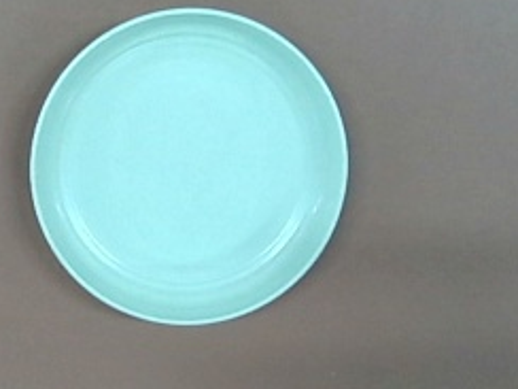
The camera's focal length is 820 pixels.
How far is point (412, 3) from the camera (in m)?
0.515
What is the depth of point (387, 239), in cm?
55.2
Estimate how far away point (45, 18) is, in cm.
51.3
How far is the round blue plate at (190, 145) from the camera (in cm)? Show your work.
Real size: about 19.8 cm
Edges: (30, 166), (347, 166)
Apparent size = 347 - 30 = 317 px
Distance from the camera = focal length * real size / apparent size = 820 * 19.8 / 317 = 51.2 cm
